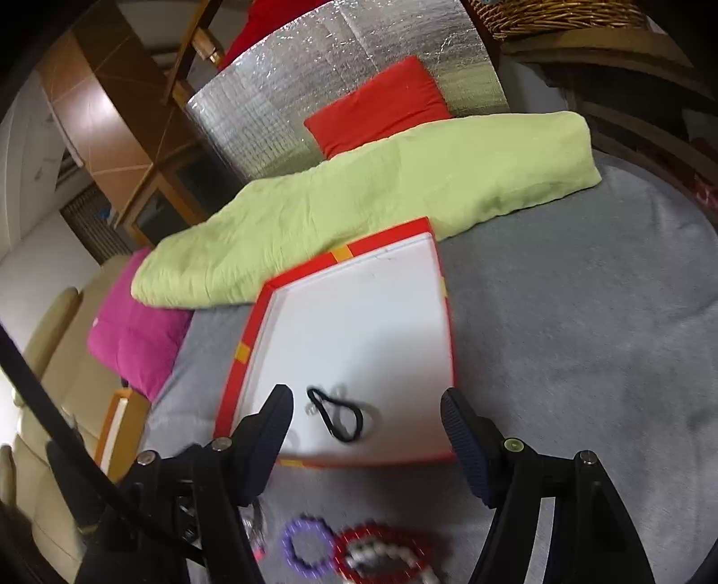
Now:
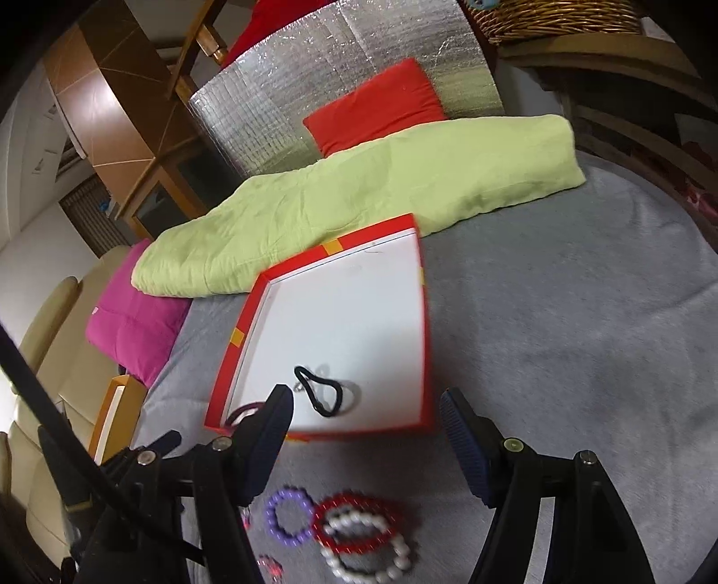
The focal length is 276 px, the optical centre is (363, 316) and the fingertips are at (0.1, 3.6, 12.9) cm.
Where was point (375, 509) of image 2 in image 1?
[401, 541]
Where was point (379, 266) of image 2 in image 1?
[392, 273]
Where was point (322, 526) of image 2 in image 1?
[344, 558]
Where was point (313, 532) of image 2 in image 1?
[335, 564]
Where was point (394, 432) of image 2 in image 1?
[422, 462]
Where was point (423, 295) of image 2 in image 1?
[446, 307]
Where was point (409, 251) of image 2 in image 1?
[425, 257]
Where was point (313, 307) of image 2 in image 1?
[324, 318]
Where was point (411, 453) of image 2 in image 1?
[439, 481]
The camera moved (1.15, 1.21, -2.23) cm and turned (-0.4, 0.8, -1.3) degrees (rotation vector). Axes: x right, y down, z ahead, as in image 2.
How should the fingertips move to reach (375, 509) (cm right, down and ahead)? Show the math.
Same point in image 1: (401, 541)
Lens distortion: too large to triangulate
Depth ≈ 15.7 cm
Right of the camera ≈ 0.8 cm
Down from the camera ≈ 13.4 cm
From the fingertips = (right, down, depth) − fingertips = (0.8, 13.4, 15.7) − (0.1, 3.6, 12.9) = (0.7, 9.8, 2.8) cm
Between the fingers? no
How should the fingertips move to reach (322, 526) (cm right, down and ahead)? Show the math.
Same point in image 1: (344, 558)
Lens distortion: too large to triangulate
Depth ≈ 16.1 cm
Right of the camera ≈ -3.1 cm
Down from the camera ≈ 15.7 cm
From the fingertips = (right, down, depth) − fingertips = (-3.1, 15.7, 16.1) − (0.1, 3.6, 12.9) = (-3.2, 12.1, 3.2) cm
Between the fingers? no
